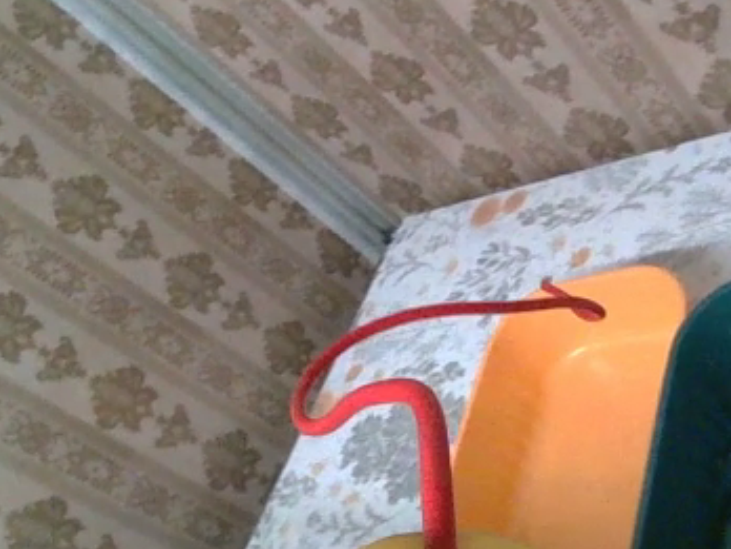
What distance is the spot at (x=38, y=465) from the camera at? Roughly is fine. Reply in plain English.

0.78 m or so.

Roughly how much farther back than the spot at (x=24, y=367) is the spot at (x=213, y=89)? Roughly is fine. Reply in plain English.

Roughly 0.12 m farther from the camera.

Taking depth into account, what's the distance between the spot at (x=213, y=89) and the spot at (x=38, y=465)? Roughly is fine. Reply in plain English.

Somewhere around 0.42 m.

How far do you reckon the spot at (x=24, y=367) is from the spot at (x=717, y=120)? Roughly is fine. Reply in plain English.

They're about 0.65 m apart.

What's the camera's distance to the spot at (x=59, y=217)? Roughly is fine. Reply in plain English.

Its depth is about 0.82 m.

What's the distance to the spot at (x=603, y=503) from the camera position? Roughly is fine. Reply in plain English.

The camera is 0.52 m from the spot at (x=603, y=503).

